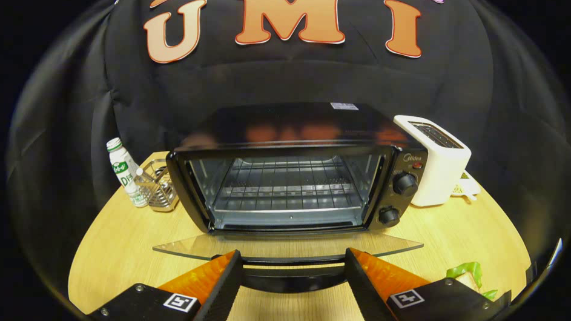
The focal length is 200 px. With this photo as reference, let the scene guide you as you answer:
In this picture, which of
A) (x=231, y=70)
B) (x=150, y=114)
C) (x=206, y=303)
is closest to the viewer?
(x=206, y=303)

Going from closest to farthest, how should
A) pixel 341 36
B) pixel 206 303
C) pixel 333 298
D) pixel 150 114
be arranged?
pixel 206 303, pixel 333 298, pixel 341 36, pixel 150 114

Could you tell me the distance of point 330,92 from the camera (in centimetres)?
60.4

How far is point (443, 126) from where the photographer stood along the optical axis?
631 millimetres

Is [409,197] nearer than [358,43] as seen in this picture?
Yes

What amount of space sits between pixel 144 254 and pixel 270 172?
33.4 cm

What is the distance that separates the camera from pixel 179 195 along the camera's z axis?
0.24m

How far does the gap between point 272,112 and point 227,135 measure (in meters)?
0.12

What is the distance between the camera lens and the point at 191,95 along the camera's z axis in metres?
0.64

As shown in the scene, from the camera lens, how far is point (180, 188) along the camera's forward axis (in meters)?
0.23

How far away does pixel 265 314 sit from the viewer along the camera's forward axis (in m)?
0.19

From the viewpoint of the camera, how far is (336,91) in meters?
0.60

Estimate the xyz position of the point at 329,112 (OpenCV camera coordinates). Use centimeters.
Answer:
(7.5, -9.5, 32.4)

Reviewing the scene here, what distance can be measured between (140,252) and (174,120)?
602mm

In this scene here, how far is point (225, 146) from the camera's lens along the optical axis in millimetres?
219

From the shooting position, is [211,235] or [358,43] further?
[358,43]

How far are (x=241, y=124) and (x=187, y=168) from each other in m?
0.11

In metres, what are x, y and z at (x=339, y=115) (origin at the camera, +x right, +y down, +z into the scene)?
(0.086, -0.084, 0.306)

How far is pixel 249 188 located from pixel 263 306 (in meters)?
0.24

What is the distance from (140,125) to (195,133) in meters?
0.70

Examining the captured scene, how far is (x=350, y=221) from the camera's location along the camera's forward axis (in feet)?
0.98

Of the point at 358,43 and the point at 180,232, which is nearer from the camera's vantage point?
the point at 180,232

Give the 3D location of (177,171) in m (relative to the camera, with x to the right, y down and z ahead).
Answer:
(-0.134, 0.014, 0.221)
